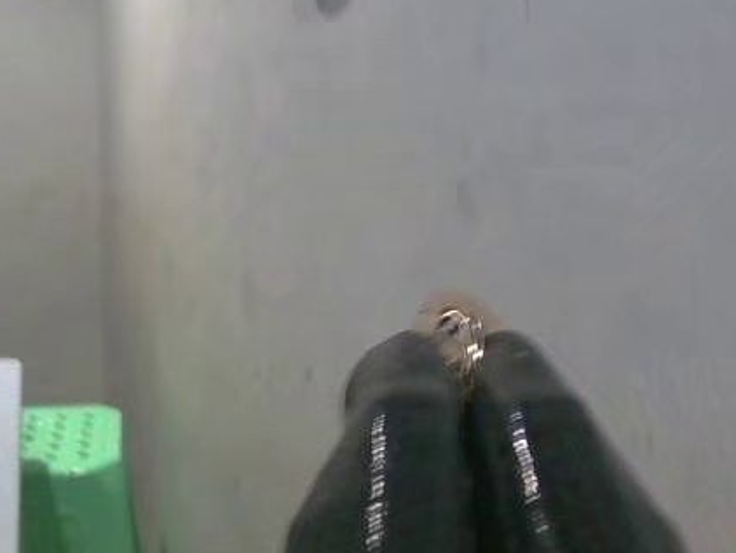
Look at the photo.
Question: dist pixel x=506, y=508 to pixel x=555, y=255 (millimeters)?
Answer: 230 mm.

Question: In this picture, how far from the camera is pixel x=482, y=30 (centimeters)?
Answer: 33.1 cm.

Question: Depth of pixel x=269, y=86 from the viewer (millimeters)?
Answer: 628 mm.

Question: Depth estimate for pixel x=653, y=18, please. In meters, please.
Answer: 0.238 m.

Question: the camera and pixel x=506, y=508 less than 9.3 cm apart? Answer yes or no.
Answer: Yes.

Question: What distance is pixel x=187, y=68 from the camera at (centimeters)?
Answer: 92.6 cm.

